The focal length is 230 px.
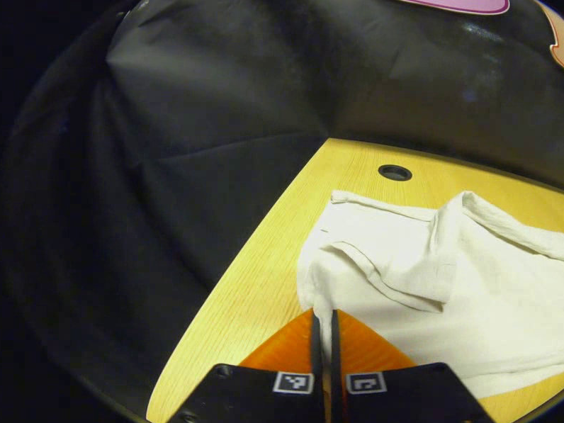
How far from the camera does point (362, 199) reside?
0.805ft

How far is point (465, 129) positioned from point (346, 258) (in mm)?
390

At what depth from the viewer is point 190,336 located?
0.14m

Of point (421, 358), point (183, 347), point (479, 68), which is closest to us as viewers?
point (421, 358)

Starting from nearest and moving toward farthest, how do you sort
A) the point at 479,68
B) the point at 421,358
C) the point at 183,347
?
the point at 421,358
the point at 183,347
the point at 479,68

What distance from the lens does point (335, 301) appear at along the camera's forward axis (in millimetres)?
145

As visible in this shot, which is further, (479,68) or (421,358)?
(479,68)

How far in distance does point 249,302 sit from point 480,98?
1.600ft

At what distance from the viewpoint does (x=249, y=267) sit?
0.19 meters

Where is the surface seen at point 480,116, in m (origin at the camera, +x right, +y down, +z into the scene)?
(0.353, -0.210, 0.264)

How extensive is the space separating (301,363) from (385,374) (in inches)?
1.41

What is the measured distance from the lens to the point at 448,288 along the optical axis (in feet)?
0.43

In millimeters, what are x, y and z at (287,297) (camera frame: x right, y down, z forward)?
(2, 76, 164)

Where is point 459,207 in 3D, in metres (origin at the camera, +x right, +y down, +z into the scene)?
(0.188, -0.006, 0.189)

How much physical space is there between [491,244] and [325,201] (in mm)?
199

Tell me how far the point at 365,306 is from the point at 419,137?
0.40 metres

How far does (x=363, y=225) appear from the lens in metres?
0.21

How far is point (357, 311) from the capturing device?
0.14m

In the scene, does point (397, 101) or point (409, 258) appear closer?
point (409, 258)

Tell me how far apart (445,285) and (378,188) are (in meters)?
0.19

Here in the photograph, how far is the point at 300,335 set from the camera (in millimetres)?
101

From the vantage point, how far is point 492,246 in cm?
15.0

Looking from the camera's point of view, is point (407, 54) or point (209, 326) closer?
point (209, 326)
